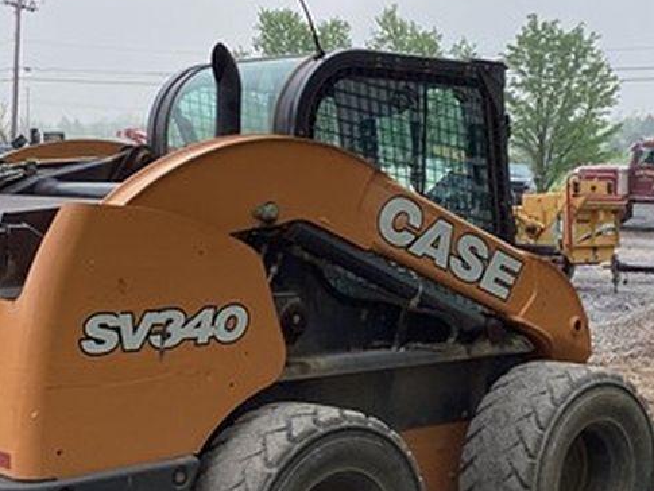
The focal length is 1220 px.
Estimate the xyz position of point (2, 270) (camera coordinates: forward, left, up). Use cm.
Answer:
(361, 97, -7)

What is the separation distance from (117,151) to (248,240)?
1.36m

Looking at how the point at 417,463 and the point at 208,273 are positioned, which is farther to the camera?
the point at 417,463

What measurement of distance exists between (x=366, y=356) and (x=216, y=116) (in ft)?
3.44

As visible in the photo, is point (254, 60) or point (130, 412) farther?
point (254, 60)

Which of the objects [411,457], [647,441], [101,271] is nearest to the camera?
[101,271]

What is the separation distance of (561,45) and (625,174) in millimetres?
14779

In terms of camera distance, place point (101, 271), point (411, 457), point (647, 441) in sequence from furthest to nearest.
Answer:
point (647, 441)
point (411, 457)
point (101, 271)

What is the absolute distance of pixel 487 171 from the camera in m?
5.30

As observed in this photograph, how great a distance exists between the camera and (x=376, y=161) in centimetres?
486

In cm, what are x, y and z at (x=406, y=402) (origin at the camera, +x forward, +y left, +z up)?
(464, -30, -60)

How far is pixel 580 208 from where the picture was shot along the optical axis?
18.9m

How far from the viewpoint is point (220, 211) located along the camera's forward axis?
386 centimetres

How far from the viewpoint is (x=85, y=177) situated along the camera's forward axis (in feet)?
15.5

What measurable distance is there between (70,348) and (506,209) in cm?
246

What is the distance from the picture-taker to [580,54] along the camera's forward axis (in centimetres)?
4735

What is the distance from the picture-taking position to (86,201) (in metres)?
3.97

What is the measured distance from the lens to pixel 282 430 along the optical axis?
378cm

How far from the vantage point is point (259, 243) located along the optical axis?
13.6 feet

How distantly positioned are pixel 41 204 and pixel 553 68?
4495 centimetres

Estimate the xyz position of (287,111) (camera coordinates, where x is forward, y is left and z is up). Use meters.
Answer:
(4.56, 0.15, 0.50)

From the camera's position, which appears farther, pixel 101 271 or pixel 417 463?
pixel 417 463

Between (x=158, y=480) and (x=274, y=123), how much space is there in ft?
5.11
